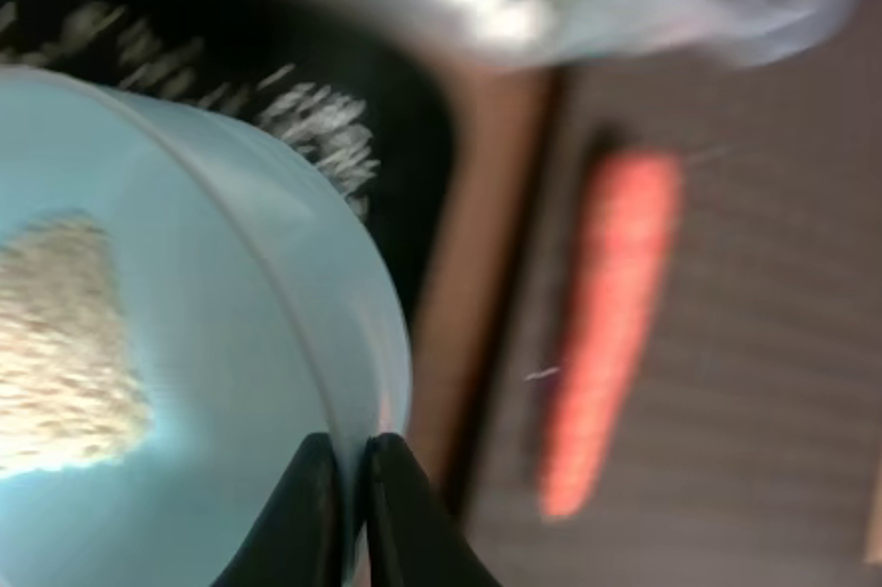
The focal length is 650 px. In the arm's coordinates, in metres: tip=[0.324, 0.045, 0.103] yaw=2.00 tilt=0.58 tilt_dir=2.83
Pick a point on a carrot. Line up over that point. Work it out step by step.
Carrot: at (612, 335)
Where the gripper would land: (201, 332)
Offset right in the image ≈ 0.137 m
Offset up in the image ≈ -0.006 m
Image right, in the arm's axes = (cos(yaw), sin(yaw)) = (cos(2.00), sin(2.00)) = (-0.416, 0.909)
Image up, in the arm's axes = (-sin(yaw), cos(yaw)) = (-0.909, -0.416)
Move = offset right × image right + offset up × image up = 0.137 × (-0.416, 0.909) + (-0.006) × (-0.909, -0.416) = (-0.052, 0.127) m
Target = tip + move = (0.324, 0.045) + (-0.052, 0.127) = (0.272, 0.172) m
Length of the move = √((-0.052)² + 0.127²) = 0.137 m
Lined up before the move (within 0.02 m)? 0.137 ≥ 0.02, so no
